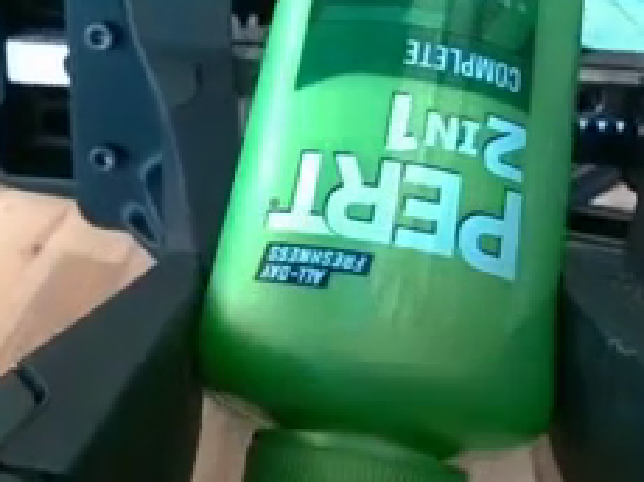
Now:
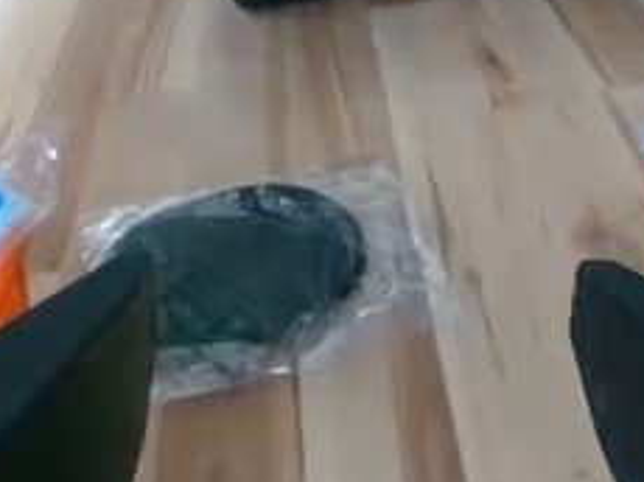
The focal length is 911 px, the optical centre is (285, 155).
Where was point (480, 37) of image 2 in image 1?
out of view
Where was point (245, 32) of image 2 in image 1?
hidden
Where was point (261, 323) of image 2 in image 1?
out of view
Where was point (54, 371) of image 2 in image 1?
on the gripper
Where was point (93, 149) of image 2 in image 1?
out of view
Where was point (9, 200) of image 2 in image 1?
out of view
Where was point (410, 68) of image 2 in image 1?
out of view
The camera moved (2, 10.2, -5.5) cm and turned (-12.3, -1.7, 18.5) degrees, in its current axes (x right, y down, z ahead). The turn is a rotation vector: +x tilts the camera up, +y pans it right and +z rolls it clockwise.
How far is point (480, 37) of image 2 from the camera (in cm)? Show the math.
Same point in image 1: out of view, so can't triangulate
Depth ≈ 43.7 cm
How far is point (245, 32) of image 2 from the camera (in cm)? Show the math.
Same point in image 1: hidden, so can't triangulate
Depth ≈ 47.4 cm
